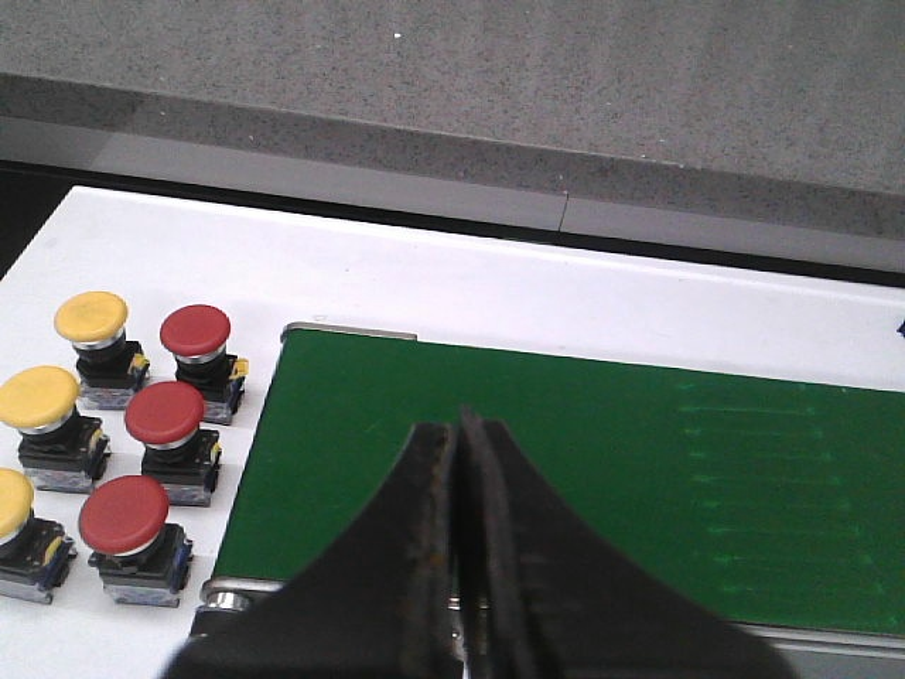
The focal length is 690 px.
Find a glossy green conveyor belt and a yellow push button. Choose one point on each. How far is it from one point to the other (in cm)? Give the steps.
Glossy green conveyor belt: at (750, 488), depth ~ 36.5 cm
Yellow push button: at (17, 494), depth ~ 32.1 cm
Offset across the image ~ 35.5 cm
Depth offset = 36.5 - 32.1 = 4.4 cm
Straight-line distance = sqrt(offset across the image**2 + depth offset**2) = sqrt(35.5**2 + 4.4**2) = 35.8 cm
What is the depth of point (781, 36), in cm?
72.0
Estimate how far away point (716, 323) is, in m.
0.548
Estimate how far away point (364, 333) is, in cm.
41.3
